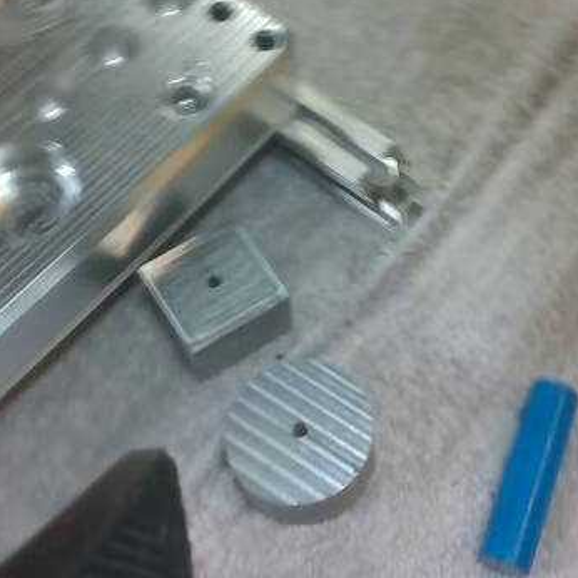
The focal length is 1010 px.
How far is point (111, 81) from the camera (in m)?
0.369
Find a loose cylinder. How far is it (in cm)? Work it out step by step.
Location: (530, 468)
Opposite edges: (503, 467), (555, 483)
Size in pixels = √((555 − 503)² + (483 − 467)²) = 54 px
Real size ≈ 1.8 cm
Depth = focal length × real size ÷ size in pixels = 1010 × 1.8 ÷ 54 = 33.7 cm
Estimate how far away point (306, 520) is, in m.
0.343
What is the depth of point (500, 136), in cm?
43.2
